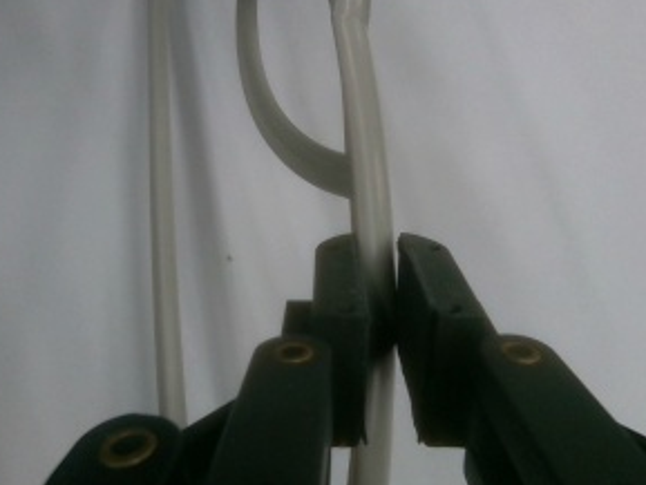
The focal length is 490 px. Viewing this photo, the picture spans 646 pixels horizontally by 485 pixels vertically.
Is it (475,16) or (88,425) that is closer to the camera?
(88,425)

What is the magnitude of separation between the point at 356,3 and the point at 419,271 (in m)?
0.058

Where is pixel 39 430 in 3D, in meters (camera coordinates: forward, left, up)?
(0.175, 0.101, -0.067)

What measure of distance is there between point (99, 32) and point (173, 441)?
0.681ft

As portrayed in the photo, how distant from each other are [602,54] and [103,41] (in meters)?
0.292

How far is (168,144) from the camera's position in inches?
8.25

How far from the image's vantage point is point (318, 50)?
0.794 ft

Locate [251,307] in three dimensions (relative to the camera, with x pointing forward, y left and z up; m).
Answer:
(0.207, 0.030, -0.027)

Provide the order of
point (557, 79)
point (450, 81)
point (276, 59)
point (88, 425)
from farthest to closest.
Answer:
point (557, 79), point (450, 81), point (276, 59), point (88, 425)

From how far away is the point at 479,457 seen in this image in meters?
0.067

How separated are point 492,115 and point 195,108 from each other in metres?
0.160

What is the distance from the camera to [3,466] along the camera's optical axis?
169 mm

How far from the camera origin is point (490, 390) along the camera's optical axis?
6.2 cm

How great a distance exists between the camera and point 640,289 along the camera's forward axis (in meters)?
0.275

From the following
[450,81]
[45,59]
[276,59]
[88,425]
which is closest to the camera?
[88,425]

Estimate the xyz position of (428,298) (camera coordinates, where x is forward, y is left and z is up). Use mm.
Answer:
(75, -16, -9)

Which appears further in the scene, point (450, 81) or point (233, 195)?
point (450, 81)

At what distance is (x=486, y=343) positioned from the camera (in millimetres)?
68

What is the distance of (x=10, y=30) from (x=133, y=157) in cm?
7.1

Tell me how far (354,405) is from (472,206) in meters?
0.197

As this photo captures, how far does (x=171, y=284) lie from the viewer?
0.199 metres

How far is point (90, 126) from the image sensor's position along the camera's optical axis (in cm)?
20.1

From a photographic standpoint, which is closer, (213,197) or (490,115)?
(213,197)
